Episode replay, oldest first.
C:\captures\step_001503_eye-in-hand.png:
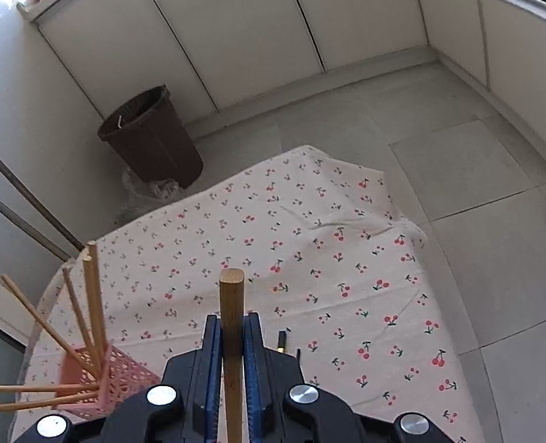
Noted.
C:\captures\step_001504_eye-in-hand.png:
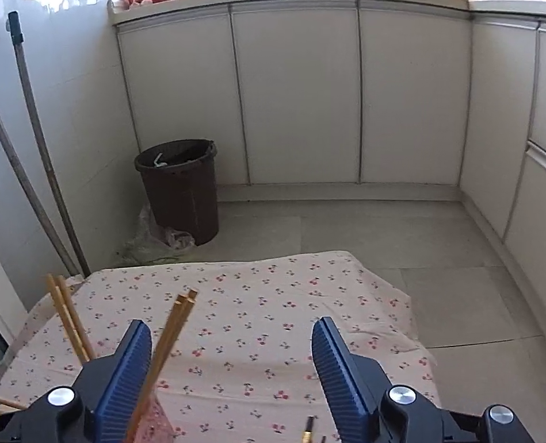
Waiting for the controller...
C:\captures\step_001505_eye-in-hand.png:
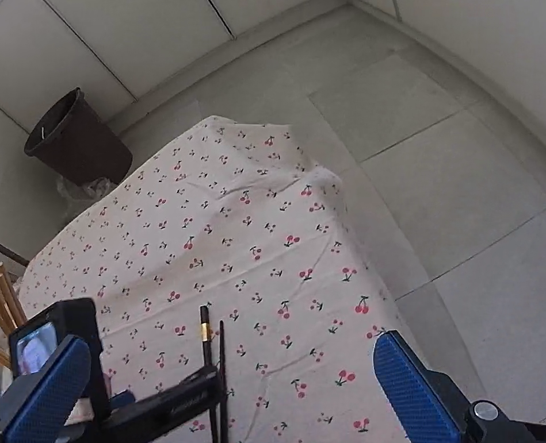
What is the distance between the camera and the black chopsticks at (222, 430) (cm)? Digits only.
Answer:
28.2
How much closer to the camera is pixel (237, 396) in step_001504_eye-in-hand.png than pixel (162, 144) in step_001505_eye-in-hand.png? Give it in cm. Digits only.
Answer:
67.9
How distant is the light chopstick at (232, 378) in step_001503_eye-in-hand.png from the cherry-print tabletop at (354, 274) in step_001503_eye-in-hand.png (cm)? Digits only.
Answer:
28.8
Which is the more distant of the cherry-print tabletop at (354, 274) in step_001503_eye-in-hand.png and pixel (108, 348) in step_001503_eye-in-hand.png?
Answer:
cherry-print tabletop at (354, 274) in step_001503_eye-in-hand.png
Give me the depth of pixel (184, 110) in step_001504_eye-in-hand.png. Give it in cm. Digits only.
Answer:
114.6
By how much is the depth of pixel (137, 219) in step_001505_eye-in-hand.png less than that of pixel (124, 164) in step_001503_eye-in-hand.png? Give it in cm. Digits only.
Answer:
72.1
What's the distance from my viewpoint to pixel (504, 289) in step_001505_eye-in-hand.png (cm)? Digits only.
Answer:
47.3
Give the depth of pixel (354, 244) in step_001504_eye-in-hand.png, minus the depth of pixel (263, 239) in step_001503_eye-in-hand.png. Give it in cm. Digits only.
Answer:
63.2
